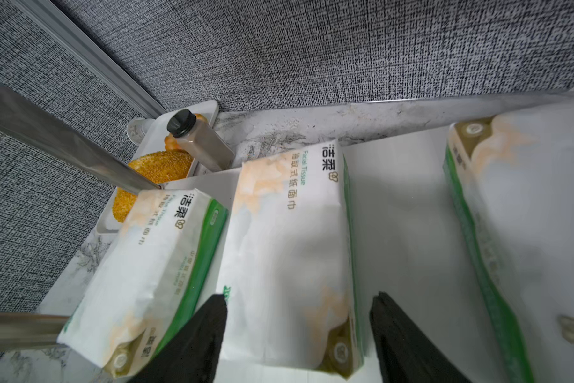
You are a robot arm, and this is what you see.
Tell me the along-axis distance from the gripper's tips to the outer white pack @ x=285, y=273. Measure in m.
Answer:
In the gripper's forward direction, the gap from the tips to the outer white pack @ x=285, y=273 measures 0.027 meters.
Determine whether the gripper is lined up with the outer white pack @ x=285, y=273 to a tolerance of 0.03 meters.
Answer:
yep
